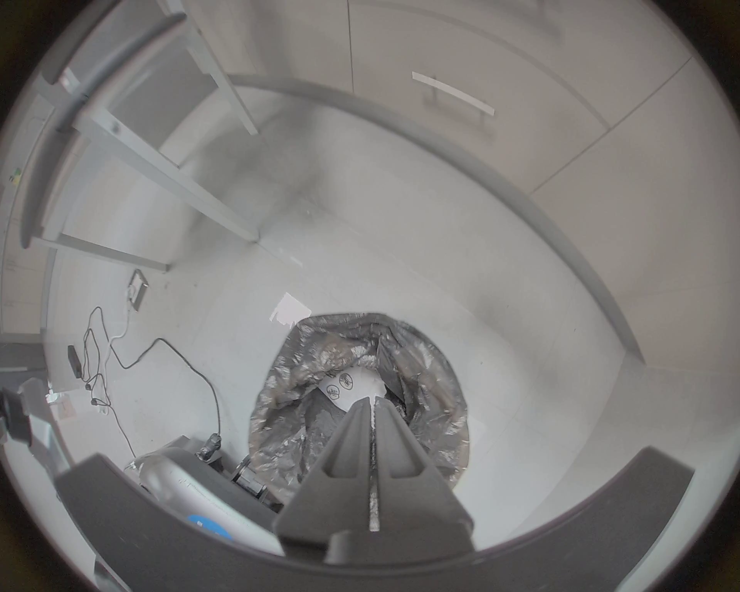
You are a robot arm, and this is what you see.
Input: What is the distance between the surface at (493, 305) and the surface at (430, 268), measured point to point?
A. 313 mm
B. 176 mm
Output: B
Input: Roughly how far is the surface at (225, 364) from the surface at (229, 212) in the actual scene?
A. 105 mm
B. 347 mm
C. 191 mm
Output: B
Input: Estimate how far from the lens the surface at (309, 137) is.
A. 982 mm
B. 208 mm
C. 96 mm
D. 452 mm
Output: D
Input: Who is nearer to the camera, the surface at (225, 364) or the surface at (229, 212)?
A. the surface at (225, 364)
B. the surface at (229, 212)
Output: B
